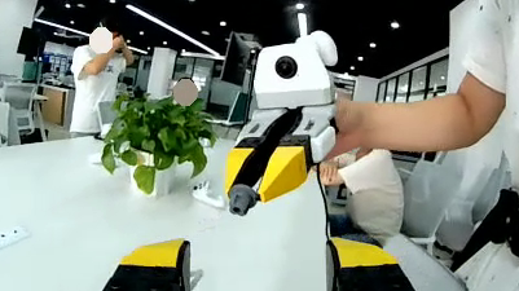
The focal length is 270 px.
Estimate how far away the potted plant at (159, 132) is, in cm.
77.9
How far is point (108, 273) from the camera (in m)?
0.366
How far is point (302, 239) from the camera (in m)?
0.640
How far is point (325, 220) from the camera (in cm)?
77.7
